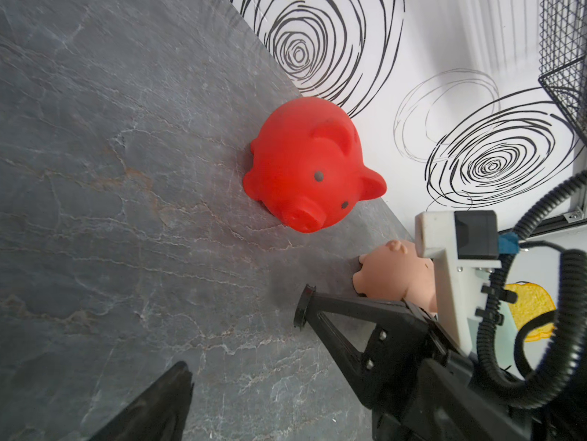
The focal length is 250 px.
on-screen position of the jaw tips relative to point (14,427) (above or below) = Above.
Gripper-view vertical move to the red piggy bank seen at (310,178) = Up.
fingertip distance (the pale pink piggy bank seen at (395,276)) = 24.9 centimeters.
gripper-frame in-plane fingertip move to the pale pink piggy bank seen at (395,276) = Right: 11.7 centimeters, then down: 11.1 centimeters.
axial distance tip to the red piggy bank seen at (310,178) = 11.9 centimeters.
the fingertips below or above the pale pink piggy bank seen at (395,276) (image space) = Below.
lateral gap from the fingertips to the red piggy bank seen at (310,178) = Right: 0.5 centimeters.
